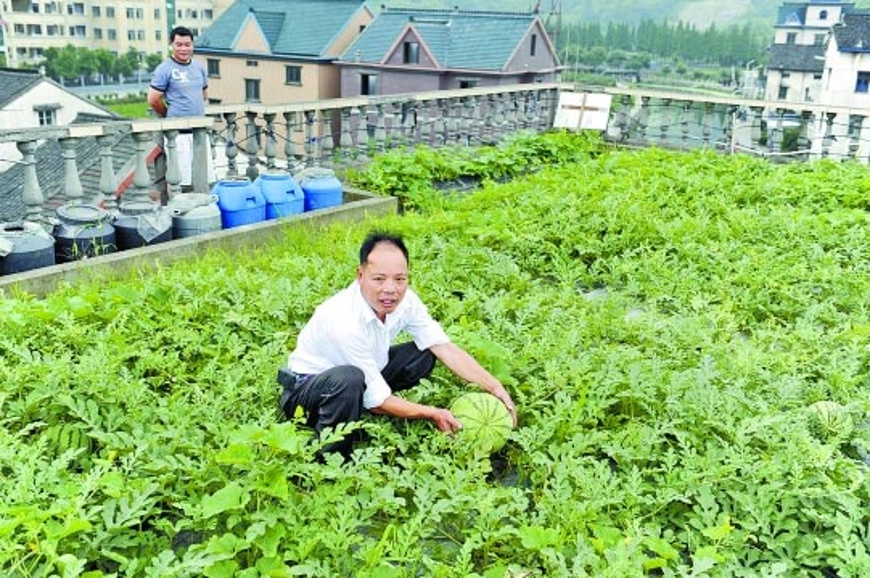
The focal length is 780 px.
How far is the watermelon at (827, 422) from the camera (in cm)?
416.2
